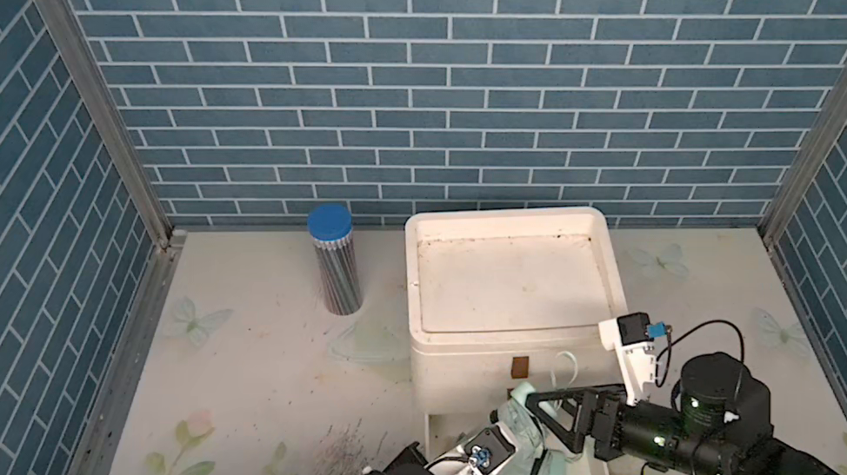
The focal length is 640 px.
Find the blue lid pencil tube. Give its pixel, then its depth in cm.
(330, 226), 96.1 cm
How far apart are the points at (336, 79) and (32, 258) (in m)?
0.512
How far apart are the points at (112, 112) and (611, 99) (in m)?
0.818
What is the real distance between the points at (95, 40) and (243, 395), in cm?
58.5
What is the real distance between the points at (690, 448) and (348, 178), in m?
0.802
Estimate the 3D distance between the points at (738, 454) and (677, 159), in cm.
73.2
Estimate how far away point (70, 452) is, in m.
0.984
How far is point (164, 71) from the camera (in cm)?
101.1
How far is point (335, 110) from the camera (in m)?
1.065
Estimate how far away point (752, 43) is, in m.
0.983
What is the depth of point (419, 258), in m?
0.860
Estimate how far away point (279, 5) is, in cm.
93.2
